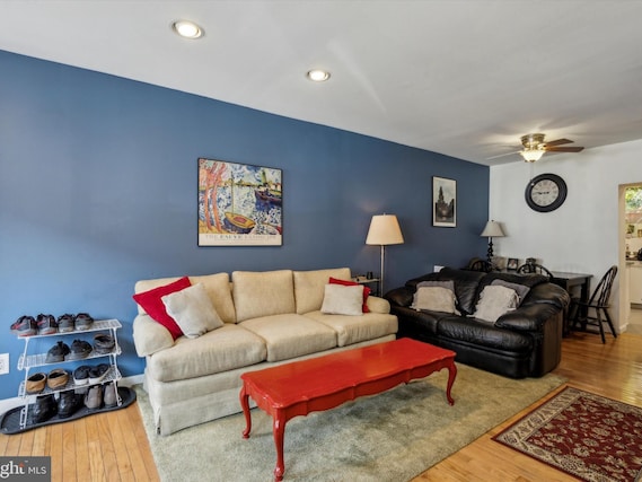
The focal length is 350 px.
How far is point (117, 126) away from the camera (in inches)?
117

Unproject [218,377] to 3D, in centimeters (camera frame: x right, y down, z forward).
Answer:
(-71, 95, 248)

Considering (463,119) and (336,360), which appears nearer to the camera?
(336,360)

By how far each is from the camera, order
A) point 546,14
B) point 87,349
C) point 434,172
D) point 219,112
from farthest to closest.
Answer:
point 434,172
point 219,112
point 87,349
point 546,14

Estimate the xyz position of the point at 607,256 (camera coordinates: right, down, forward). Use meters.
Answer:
(3.97, 0.22, 4.74)

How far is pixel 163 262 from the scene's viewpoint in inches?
126

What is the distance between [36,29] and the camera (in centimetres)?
234

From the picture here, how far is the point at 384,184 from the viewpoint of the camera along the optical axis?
4744 millimetres

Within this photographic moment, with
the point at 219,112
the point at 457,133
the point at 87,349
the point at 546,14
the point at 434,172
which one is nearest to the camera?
the point at 546,14

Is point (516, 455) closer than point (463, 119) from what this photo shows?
Yes

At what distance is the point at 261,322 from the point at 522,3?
9.44 feet

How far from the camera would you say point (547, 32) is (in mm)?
2181

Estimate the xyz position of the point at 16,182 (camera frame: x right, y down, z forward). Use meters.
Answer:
(-2.21, -0.43, 2.66)

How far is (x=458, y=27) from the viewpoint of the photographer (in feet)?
7.07

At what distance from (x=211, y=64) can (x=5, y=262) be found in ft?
6.79

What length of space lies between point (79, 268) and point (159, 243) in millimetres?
606

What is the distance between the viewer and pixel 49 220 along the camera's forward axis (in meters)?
2.75

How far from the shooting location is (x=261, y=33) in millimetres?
2282

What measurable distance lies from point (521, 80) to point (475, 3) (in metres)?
1.23

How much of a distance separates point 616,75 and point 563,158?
277cm

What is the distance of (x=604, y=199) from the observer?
15.6 feet

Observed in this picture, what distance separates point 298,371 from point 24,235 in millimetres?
2246
